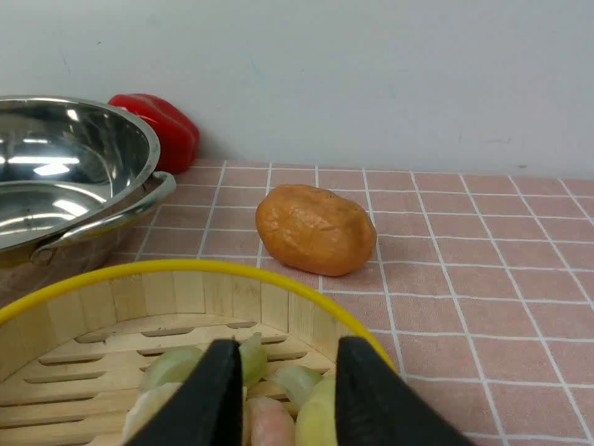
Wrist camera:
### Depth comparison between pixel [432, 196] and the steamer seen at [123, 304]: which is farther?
Pixel [432, 196]

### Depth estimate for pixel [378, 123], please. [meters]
Around 0.565 meters

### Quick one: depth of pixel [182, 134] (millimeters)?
Around 528 millimeters

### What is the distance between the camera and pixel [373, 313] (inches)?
Around 15.0 inches

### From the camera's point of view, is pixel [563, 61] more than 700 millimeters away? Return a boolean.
False

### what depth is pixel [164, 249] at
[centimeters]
Around 43.8 centimeters

